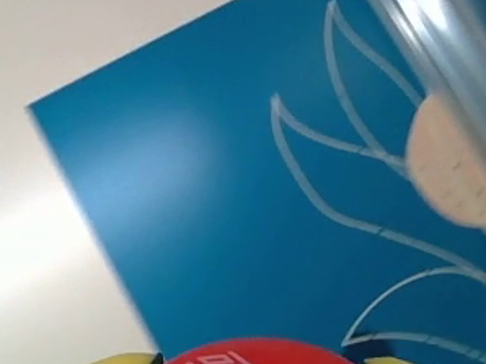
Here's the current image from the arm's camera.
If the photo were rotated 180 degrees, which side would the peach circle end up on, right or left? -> Left.
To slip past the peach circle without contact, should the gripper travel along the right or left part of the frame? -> Left.
